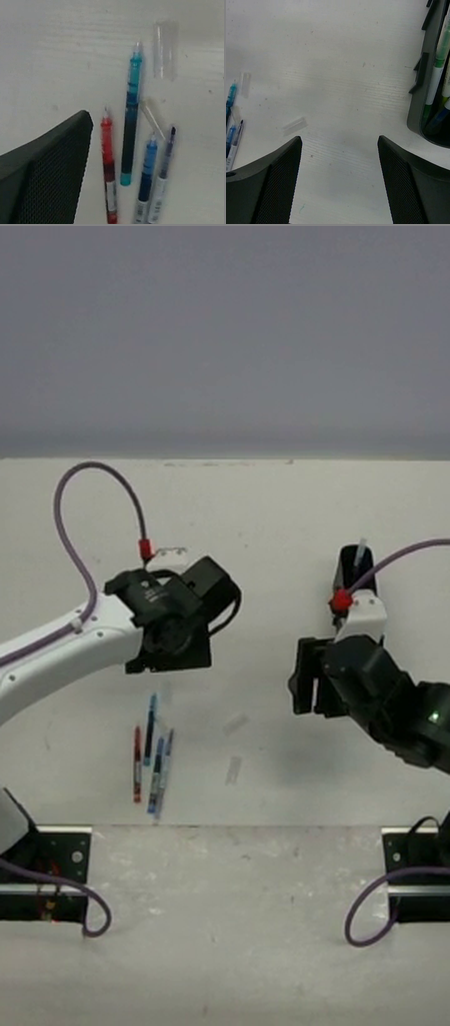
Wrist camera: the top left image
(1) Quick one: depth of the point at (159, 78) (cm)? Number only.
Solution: 26.0
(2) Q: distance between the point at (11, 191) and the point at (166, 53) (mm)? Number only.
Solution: 185
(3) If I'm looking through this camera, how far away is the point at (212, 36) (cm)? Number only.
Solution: 23.6
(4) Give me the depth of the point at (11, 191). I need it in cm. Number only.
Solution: 8.7
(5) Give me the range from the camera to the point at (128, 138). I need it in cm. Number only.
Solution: 28.3
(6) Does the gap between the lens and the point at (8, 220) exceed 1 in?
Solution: yes
